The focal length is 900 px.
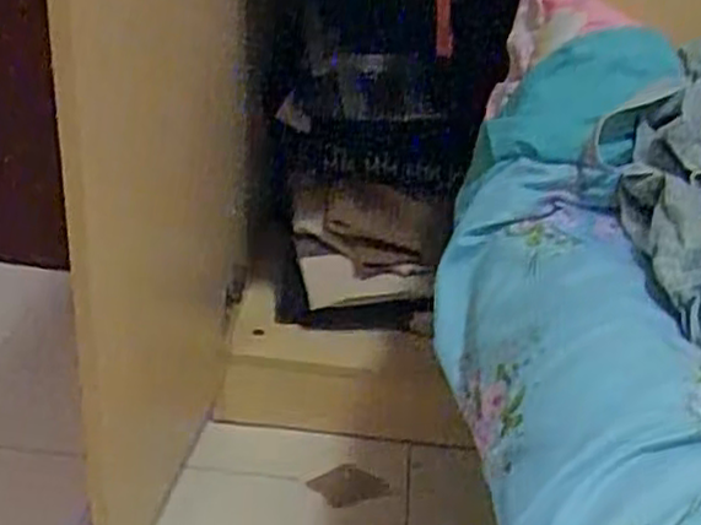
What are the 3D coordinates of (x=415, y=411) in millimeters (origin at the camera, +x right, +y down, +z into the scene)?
(85, 194, 1174)

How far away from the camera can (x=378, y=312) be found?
117.2 cm

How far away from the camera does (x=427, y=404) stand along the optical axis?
3.824 feet

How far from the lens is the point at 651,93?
2.407ft

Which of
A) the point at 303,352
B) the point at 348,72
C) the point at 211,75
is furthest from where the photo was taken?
the point at 303,352

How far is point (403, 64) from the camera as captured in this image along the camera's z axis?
40.47 inches

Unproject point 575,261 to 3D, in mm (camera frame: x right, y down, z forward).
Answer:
(173, 0, 686)

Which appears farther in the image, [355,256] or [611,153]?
[355,256]

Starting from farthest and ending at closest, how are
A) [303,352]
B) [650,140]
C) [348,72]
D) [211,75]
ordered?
[303,352] > [348,72] > [211,75] > [650,140]

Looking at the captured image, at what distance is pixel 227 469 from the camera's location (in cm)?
112.3

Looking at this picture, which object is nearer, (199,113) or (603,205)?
(603,205)

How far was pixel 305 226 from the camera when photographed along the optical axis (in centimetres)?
121.2

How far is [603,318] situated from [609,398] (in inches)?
3.56

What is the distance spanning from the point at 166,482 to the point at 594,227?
638mm

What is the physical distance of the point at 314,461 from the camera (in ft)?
3.72

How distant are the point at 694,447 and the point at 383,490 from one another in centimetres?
63.3

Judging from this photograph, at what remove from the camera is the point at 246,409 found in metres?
1.19

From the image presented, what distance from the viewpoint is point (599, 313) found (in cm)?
62.9

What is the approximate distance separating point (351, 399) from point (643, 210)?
0.57 m

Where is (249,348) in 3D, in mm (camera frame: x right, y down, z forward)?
(-130, 112, 1183)

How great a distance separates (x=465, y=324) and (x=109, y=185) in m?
0.55

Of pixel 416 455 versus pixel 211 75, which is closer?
pixel 211 75

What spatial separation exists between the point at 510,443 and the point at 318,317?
61.1 cm
